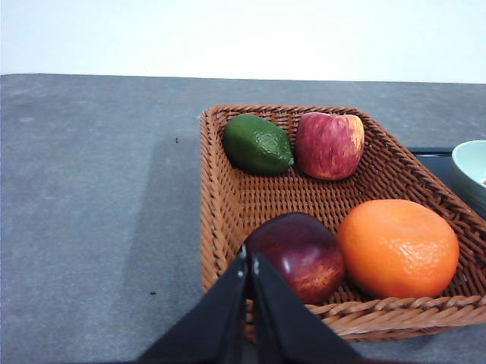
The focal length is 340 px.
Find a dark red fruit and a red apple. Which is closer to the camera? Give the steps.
Dark red fruit: at (300, 254), depth ≈ 20.0 cm
Red apple: at (328, 145), depth ≈ 33.5 cm
Compare the depths: 20.0 < 33.5
Closer: dark red fruit
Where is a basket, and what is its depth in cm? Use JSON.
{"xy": [216, 220], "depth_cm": 22.4}
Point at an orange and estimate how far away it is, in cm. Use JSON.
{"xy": [396, 247], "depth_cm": 21.2}
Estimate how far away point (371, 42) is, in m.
0.71
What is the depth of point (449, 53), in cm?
74.4
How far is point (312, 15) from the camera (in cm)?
66.8
